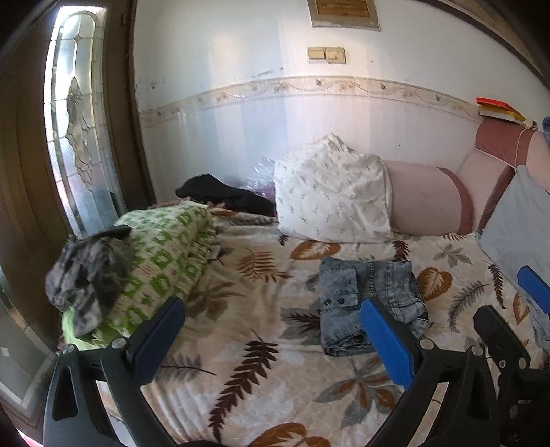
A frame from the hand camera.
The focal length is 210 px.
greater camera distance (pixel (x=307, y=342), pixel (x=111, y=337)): Pixel (x=307, y=342)
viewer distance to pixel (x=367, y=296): 14.4 inches
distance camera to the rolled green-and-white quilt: 14.4 inches
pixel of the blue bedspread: Not in view
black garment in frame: 1
